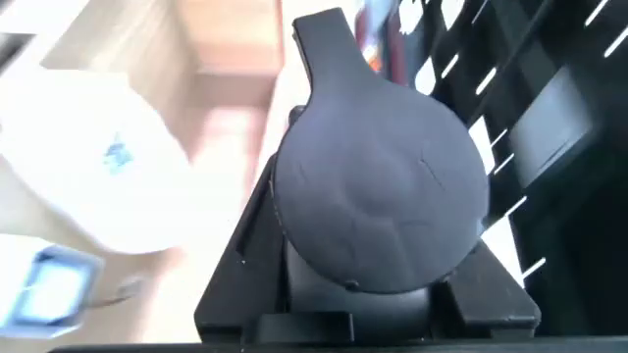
- the depth at the spot at pixel x=245, y=106?
- 36.4 in.
- the depth at the spot at pixel x=210, y=260?
- 25.6 in.
- What's the length of the vector from the spot at pixel x=210, y=260 to the spot at pixel x=245, y=106?
- 18.2 in.
